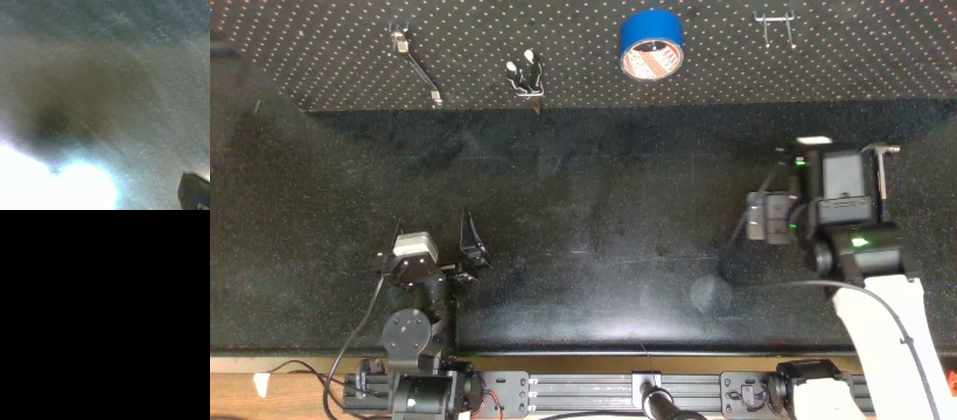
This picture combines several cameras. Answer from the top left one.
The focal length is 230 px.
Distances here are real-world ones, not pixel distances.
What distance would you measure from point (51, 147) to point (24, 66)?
86 mm

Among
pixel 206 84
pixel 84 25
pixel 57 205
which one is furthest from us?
pixel 206 84

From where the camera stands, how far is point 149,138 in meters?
0.24

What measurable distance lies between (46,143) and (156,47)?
0.15m

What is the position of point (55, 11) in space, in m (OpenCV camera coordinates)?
(-0.051, -0.098, 0.231)

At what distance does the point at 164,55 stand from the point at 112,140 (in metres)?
0.11

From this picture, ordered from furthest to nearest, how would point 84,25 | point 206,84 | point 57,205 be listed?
1. point 206,84
2. point 84,25
3. point 57,205

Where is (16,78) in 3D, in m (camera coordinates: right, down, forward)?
(-0.088, -0.026, 0.216)

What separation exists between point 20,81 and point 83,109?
2.73 inches

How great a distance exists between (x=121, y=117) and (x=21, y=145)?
0.338ft

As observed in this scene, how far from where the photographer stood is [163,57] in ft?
0.82

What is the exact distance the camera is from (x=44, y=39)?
0.23m

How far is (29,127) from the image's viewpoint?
0.21 meters

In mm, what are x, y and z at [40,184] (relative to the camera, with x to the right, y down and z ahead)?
(-62, 78, 210)

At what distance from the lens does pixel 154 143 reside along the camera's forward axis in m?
0.24

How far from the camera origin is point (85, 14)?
23.6cm

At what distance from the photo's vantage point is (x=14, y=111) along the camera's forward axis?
21.2 cm

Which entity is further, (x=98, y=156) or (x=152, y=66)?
(x=152, y=66)

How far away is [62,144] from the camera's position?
8.61 inches

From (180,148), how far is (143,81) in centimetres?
7.9

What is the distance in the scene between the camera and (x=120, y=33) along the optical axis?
0.24 metres

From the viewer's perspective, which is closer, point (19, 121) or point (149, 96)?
point (19, 121)

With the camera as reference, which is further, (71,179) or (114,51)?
(114,51)
